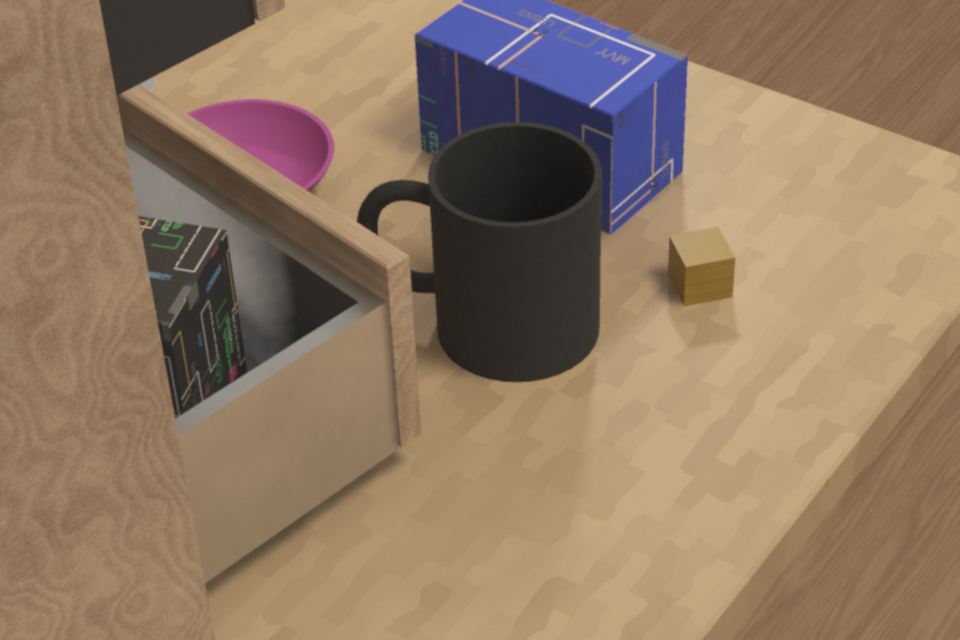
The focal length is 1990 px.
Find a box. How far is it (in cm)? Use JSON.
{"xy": [558, 89], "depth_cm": 96.7}
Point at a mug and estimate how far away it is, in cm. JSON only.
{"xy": [509, 271], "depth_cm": 87.5}
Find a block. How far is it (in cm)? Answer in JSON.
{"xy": [701, 266], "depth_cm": 94.1}
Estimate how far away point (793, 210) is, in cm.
100.9
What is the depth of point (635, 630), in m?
0.81
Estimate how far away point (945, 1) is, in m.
2.87
